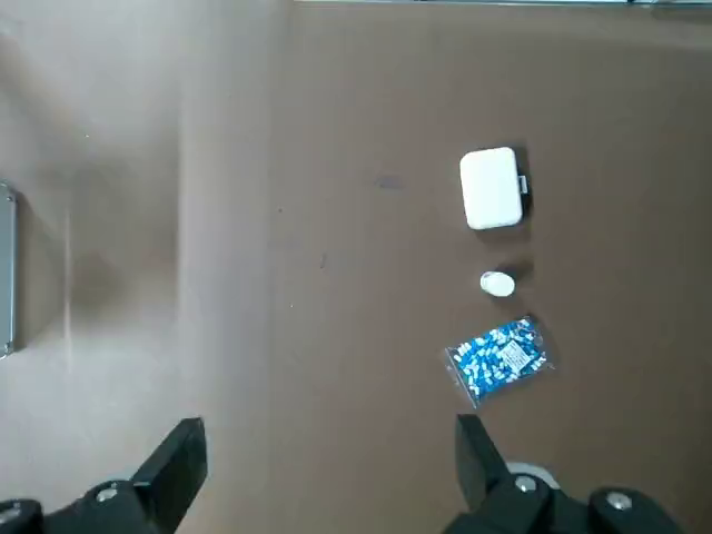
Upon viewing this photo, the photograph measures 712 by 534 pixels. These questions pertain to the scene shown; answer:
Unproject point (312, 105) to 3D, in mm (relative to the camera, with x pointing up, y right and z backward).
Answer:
(236, -65, -620)

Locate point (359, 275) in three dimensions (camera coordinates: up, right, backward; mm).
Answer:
(-9, 4, -634)

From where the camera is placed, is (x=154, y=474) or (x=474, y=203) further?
(x=474, y=203)

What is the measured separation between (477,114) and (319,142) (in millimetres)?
233

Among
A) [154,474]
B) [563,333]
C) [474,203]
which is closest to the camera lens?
[154,474]

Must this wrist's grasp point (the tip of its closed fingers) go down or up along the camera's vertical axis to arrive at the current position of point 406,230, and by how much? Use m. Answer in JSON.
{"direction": "up", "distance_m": 0.110}

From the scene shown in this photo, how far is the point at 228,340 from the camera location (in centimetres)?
63.7

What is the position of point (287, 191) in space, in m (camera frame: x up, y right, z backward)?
(0.112, -0.101, -0.626)

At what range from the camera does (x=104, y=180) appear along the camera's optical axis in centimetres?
62.2

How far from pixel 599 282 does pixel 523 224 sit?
144 mm

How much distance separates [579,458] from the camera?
65.2 cm

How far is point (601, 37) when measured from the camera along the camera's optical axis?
2.035ft

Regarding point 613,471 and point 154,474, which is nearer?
point 154,474

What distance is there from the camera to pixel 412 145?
2.048 ft

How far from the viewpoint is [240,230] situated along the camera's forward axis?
0.628m

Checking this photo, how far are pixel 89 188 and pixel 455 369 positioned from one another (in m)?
0.599

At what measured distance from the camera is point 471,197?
1.986 feet

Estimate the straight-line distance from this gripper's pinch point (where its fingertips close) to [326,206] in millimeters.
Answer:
495

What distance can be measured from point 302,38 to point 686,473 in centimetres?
87.0

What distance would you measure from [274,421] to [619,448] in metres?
0.526

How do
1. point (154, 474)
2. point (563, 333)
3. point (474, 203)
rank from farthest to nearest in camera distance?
point (563, 333), point (474, 203), point (154, 474)

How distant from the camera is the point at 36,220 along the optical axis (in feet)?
2.049

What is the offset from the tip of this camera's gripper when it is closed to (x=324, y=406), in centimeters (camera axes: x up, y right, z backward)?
(-15.1, -4.1, -48.8)

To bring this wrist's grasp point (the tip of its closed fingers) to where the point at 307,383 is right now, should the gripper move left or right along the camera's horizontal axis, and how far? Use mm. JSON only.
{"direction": "left", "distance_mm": 66}

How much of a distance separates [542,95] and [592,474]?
576mm

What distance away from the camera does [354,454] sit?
25.52 inches
